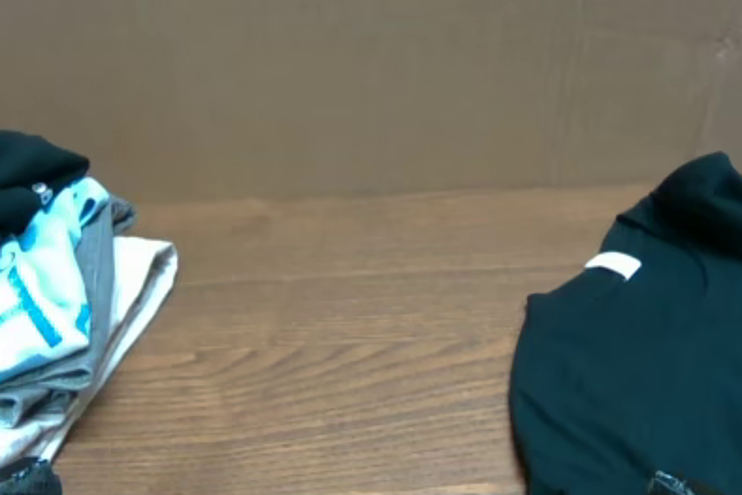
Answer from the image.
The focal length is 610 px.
- Which lateral side of the white label located at (618,262), as seen in the photo, are the fingertips on?
A. left
B. right
- A
- Looking at this image, if the gripper moves 70 centimeters forward, will the fingertips travel beyond the white label located at (618,262)?
A. Yes
B. No
- A
